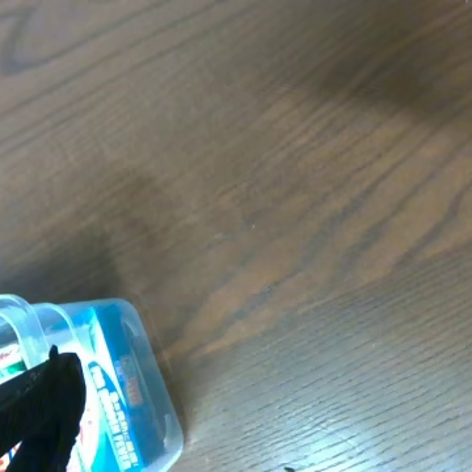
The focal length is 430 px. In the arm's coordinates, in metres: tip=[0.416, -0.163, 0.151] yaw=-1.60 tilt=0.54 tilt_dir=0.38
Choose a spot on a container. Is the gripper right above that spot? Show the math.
Container: at (135, 443)
Going straight down, the gripper lands at: (358, 310)
Error right in the picture ~ -0.122 m
Error up in the picture ~ -0.075 m
Picture right, in the arm's axes = (cos(yaw), sin(yaw)) = (cos(-1.60), sin(-1.60)) = (-0.029, -1.000)
Picture up, in the arm's axes = (-sin(yaw), cos(yaw)) = (1.000, -0.029)
Move = error right * picture right + error up * picture up = -0.122 * (-0.029, -1.000) + (-0.075) * (1.000, -0.029) = (-0.071, 0.124) m
Target = tip + move = (0.416, -0.163) + (-0.071, 0.124) = (0.345, -0.039) m
Length of the move = sqrt((-0.071)**2 + 0.124**2) = 0.143 m
Lined up (within 0.02 m)? 0.143 >= 0.02, so no
